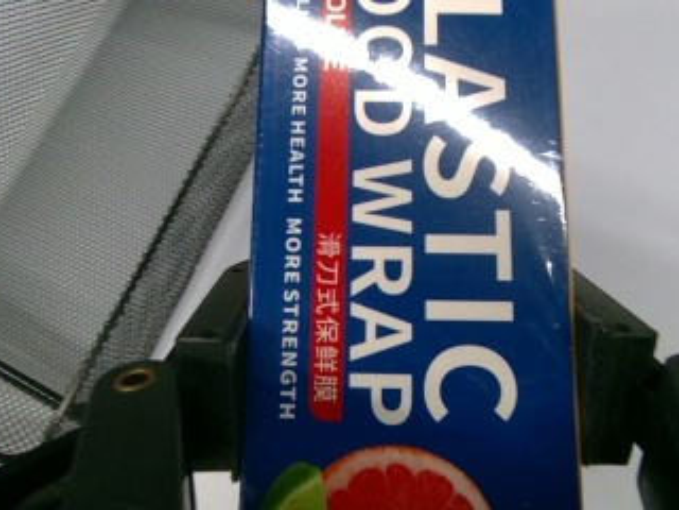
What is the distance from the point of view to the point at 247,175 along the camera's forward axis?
28.2cm

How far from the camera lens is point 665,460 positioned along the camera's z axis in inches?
2.52

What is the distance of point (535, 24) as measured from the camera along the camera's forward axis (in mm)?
79

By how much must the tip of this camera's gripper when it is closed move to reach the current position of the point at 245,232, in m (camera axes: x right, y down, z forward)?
(-0.068, -0.020, 0.163)

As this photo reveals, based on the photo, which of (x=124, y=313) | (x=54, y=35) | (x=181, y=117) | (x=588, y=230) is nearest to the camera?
(x=124, y=313)

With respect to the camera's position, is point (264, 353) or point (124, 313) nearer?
point (264, 353)

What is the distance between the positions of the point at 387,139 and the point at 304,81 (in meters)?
0.018

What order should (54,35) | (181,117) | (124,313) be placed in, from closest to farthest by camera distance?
(124,313) < (181,117) < (54,35)

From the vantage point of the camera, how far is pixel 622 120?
0.836ft

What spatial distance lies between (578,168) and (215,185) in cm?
20.0

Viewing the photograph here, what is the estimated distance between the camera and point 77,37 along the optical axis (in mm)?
347

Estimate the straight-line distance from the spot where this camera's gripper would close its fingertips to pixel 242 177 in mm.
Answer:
190

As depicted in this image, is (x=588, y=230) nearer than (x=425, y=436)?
No

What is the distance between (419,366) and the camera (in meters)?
0.073

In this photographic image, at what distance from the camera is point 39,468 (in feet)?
0.214

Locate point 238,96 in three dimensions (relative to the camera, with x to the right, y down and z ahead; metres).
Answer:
(-0.050, -0.079, 0.232)

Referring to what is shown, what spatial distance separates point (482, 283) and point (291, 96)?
46 mm

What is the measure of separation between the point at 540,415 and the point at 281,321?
43 mm

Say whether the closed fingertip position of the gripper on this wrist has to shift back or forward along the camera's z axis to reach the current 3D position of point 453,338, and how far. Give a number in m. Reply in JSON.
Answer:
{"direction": "back", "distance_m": 0.039}

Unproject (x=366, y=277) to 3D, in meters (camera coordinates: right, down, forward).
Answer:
(0.004, 0.004, 0.075)

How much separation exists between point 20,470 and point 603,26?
33.5 cm

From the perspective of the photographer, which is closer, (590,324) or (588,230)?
(590,324)

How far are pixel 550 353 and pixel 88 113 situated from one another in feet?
1.131

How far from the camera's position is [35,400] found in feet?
0.892

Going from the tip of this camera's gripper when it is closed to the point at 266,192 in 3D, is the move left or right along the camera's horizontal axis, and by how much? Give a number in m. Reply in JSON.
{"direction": "left", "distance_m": 0.025}

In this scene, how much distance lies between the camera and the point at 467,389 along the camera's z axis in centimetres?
7.2

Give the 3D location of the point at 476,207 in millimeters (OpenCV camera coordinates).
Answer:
(23, -8, 75)
